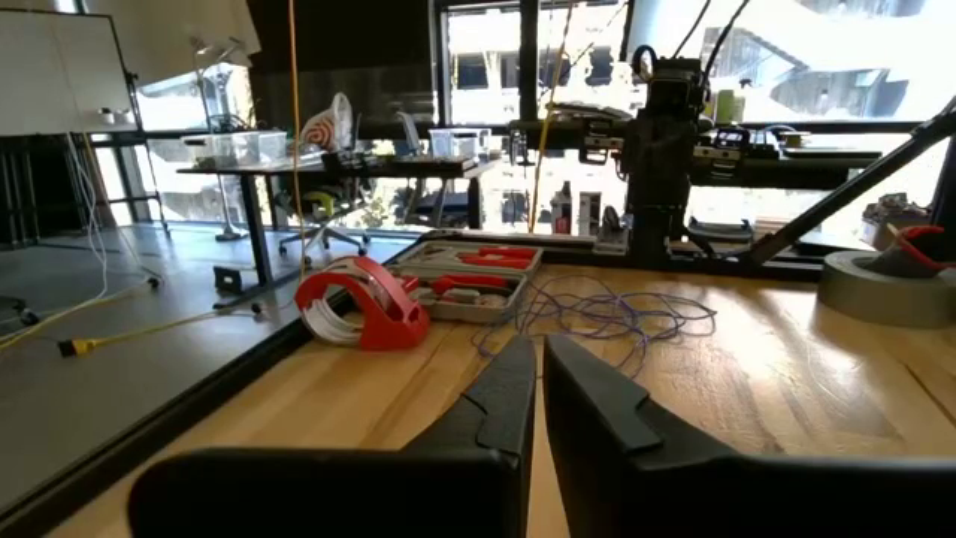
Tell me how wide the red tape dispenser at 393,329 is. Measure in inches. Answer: about 3.6 inches
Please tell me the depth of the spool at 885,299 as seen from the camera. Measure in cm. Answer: about 54.8 centimetres
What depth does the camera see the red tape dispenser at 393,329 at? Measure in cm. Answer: about 50.7 centimetres
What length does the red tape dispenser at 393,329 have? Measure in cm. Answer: about 14.0 centimetres
